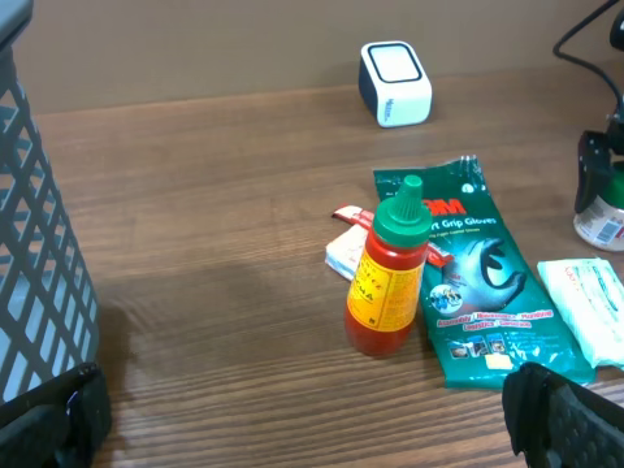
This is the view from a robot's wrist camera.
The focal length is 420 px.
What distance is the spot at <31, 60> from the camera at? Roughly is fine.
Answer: 24 inches
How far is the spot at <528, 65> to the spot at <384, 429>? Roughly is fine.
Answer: 31 inches
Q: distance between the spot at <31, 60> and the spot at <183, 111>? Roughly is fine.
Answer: 9 inches
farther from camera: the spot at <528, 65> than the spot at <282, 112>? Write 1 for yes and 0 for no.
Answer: 1
